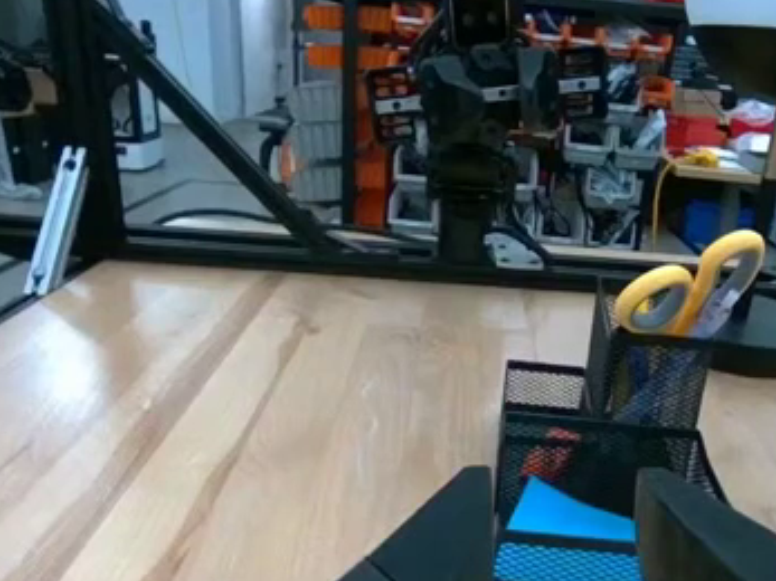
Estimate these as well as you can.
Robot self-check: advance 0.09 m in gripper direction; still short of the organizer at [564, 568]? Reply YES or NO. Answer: YES
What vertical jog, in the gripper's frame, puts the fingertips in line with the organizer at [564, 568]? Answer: 0.149 m down
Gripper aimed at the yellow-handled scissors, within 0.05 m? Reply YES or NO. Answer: NO
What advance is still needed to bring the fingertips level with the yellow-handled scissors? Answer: Approx. 0.262 m
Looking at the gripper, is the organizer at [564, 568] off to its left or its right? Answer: Right
